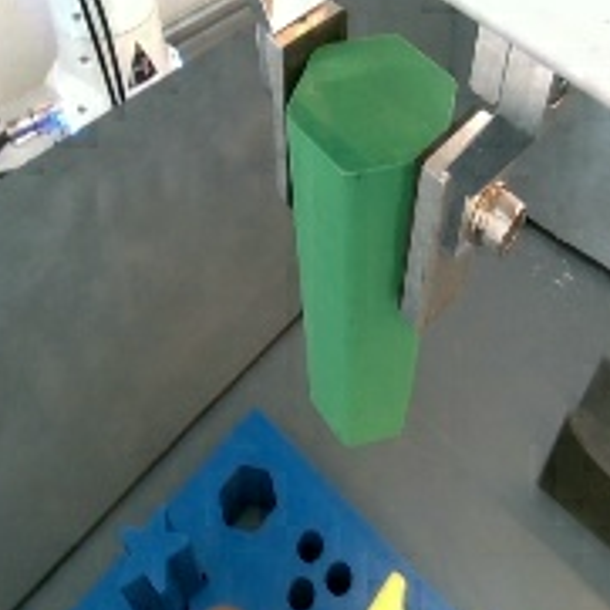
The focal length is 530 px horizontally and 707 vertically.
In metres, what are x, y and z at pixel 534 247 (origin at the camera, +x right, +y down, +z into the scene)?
(0.260, -0.049, 0.588)

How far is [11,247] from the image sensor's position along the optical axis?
408 mm

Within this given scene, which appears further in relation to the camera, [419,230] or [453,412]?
[453,412]

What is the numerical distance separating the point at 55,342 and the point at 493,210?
0.39 m

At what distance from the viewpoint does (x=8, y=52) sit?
0.80 metres

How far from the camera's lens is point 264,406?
0.49 metres

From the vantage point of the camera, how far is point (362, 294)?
14.1cm

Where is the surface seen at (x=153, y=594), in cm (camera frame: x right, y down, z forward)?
(-9.3, 13.4, 32.2)

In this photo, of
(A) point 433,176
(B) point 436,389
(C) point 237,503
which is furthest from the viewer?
(B) point 436,389

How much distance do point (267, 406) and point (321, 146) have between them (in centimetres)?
38.1

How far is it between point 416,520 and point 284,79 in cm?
34.7

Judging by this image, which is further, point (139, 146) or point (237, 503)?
point (139, 146)

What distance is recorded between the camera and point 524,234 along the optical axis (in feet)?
1.97

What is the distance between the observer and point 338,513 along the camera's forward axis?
0.37m

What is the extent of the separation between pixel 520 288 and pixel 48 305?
45.1cm

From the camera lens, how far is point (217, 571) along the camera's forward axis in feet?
1.17

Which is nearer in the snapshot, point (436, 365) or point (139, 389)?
point (139, 389)

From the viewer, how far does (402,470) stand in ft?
1.46

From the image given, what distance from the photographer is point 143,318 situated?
45.8cm

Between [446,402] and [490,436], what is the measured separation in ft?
0.15

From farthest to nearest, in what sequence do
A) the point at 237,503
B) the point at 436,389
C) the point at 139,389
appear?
the point at 436,389, the point at 139,389, the point at 237,503

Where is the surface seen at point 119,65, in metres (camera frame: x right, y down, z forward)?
(-0.196, -0.190, 0.577)

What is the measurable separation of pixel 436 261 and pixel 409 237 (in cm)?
1.1
